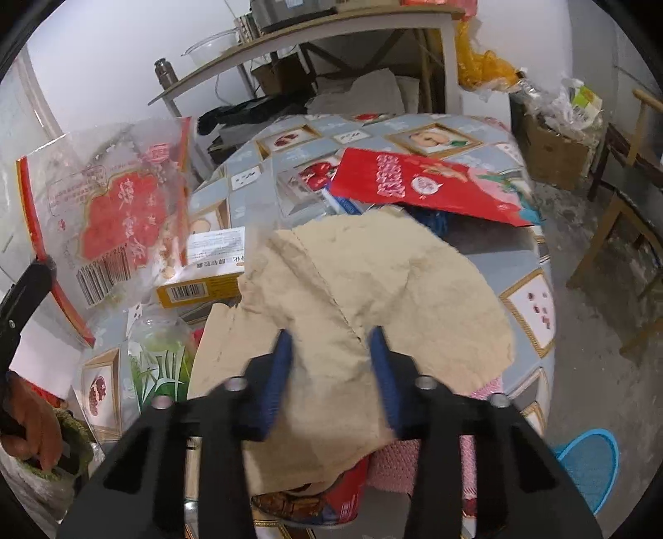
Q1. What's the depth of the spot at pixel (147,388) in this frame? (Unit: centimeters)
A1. approx. 13.9cm

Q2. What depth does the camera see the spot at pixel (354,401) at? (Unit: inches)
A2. approx. 3.8in

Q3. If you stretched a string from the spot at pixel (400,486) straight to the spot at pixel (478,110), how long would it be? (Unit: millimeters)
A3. approx. 1512mm

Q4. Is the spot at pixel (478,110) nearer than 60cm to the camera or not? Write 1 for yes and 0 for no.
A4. 0

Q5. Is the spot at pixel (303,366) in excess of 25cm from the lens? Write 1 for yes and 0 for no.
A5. 0

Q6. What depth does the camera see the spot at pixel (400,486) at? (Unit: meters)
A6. approx. 0.118m

